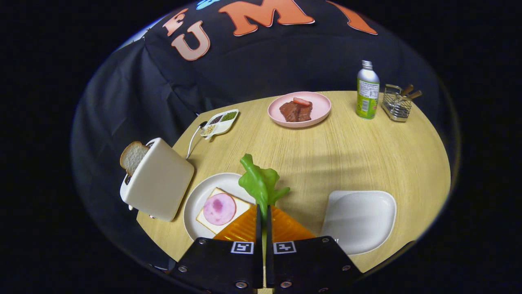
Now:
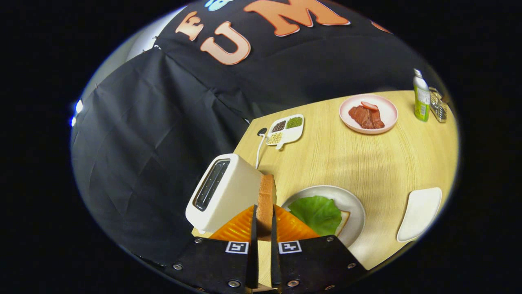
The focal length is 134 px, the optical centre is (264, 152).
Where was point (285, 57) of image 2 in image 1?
[237, 55]
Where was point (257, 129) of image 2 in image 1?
[200, 122]
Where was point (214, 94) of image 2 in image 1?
[171, 87]
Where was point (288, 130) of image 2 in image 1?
[222, 122]
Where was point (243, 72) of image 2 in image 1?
[199, 68]
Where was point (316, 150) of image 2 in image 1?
[238, 141]
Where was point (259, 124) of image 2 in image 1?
[203, 117]
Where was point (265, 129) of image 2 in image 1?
[206, 122]
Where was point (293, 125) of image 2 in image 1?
[227, 119]
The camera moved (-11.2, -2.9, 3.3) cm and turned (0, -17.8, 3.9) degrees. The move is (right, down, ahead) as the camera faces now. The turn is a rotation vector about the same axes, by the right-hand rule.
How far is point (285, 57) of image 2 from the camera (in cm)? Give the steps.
Match in image 1: (237, 55)
Lens distortion: too large to triangulate
Depth ~ 47.1 cm
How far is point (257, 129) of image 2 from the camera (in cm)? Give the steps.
Match in image 1: (200, 122)
Lens distortion: too large to triangulate
Depth ~ 70.3 cm
